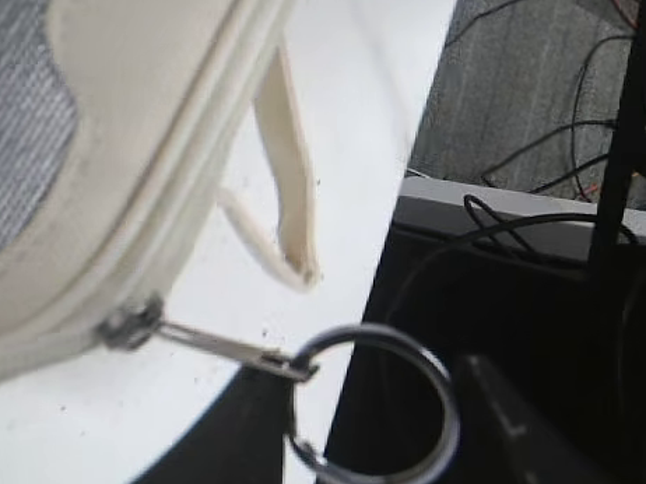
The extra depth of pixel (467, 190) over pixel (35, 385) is 56 cm.
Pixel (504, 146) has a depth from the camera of 119 cm.
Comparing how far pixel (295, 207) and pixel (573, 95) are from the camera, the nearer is pixel (295, 207).
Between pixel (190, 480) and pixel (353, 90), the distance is 23 cm.
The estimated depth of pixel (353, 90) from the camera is 29 cm.
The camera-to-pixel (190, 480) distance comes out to 8 cm.
